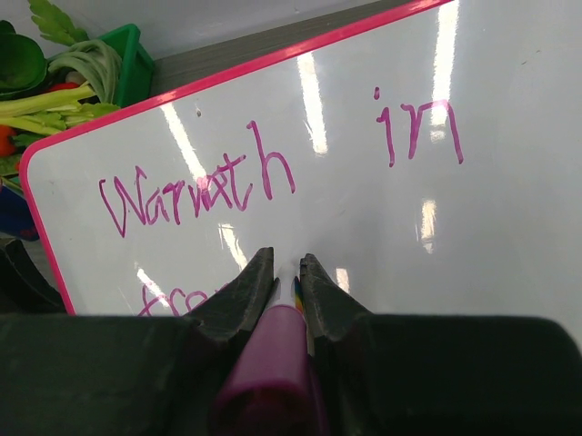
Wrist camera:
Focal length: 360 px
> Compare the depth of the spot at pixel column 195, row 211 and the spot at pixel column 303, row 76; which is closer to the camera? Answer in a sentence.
Comparing the spot at pixel column 195, row 211 and the spot at pixel column 303, row 76, the smaller distance from the camera belongs to the spot at pixel column 303, row 76.
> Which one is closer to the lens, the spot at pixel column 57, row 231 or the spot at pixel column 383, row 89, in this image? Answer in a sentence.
Of the two, the spot at pixel column 57, row 231 and the spot at pixel column 383, row 89, the one nearest the camera is the spot at pixel column 383, row 89.
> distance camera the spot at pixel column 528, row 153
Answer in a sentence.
The spot at pixel column 528, row 153 is at a depth of 17.0 cm.
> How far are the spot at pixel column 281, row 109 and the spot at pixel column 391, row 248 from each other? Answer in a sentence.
The spot at pixel column 281, row 109 and the spot at pixel column 391, row 248 are 9.7 cm apart.
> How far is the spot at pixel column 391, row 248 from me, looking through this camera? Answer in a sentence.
In camera coordinates, the spot at pixel column 391, row 248 has a depth of 19.3 cm.
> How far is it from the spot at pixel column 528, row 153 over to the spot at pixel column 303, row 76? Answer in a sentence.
From the spot at pixel column 528, row 153 to the spot at pixel column 303, row 76 it is 11.8 cm.
